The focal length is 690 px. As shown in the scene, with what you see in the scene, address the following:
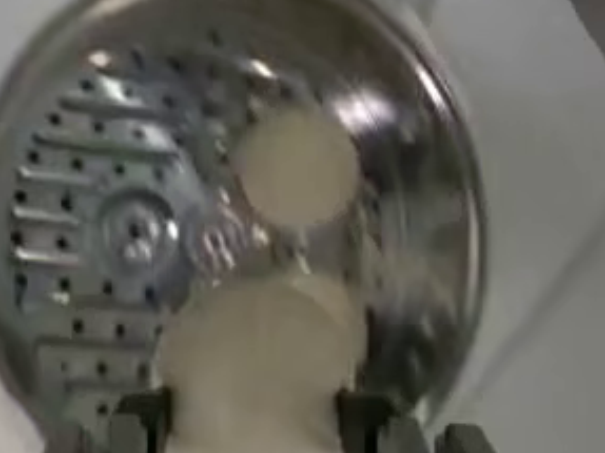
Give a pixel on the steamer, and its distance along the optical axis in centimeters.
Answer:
(110, 232), 38.6 centimeters

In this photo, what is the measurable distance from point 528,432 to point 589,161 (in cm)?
31.9

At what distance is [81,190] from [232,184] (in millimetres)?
91

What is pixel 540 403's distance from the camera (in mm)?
634

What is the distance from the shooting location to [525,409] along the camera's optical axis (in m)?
0.637

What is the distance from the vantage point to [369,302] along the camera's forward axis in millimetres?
438

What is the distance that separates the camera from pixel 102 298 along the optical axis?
38.3cm

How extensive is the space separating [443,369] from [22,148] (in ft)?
0.878

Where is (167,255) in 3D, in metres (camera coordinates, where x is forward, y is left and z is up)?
(0.401, 0.080, -0.017)

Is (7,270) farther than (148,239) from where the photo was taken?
No

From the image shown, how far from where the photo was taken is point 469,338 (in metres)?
0.415

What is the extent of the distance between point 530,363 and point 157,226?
17.23 inches

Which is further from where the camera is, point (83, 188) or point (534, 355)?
point (534, 355)

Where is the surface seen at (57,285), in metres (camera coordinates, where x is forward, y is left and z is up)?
(0.373, 0.137, -0.033)

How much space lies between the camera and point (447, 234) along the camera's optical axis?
0.432 meters

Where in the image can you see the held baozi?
(256, 361)

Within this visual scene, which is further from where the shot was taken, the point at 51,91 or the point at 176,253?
the point at 176,253

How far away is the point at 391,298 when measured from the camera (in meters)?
0.437

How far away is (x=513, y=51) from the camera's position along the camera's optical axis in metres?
0.736
